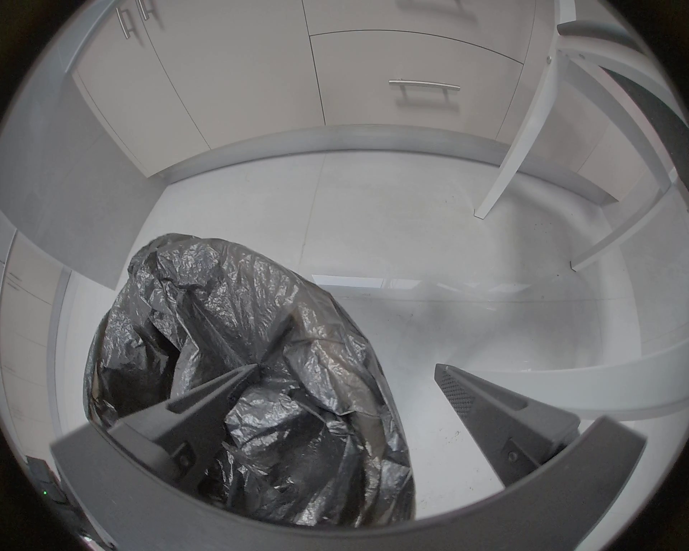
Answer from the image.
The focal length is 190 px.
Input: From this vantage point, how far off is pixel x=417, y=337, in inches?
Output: 11.5 inches
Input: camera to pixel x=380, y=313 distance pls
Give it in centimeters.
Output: 31.4 centimeters
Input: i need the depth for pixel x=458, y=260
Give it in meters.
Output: 0.337 meters
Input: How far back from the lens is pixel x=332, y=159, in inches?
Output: 19.8 inches
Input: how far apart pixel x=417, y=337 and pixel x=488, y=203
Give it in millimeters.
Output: 332 millimeters
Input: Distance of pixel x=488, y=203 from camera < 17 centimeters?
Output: no
